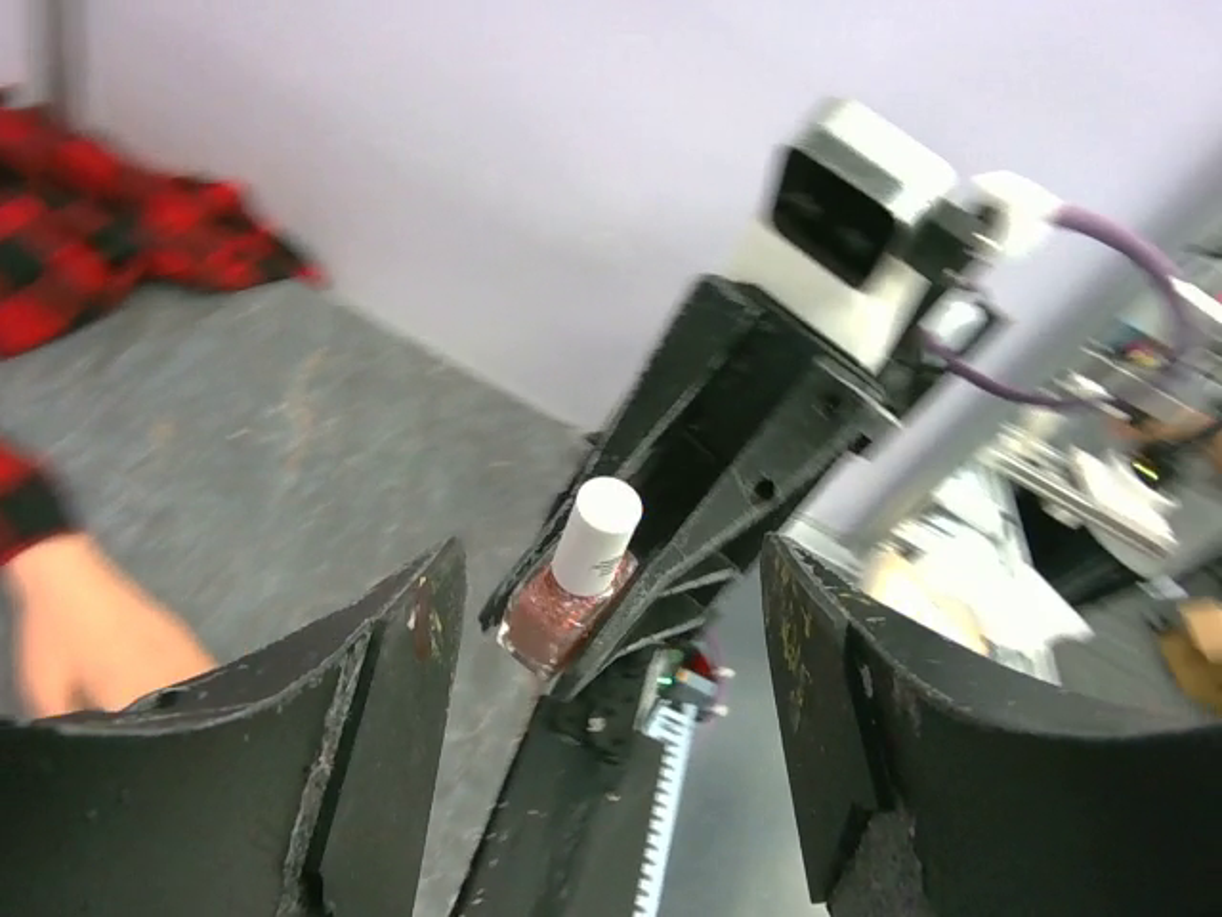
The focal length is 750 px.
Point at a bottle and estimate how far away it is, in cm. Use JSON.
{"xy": [554, 610], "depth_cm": 18.7}
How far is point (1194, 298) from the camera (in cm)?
78.4
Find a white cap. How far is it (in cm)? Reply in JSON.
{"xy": [604, 516], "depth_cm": 16.6}
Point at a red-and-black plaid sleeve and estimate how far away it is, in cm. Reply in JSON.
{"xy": [35, 514], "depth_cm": 45.8}
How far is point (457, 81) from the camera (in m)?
0.701
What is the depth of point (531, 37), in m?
0.664
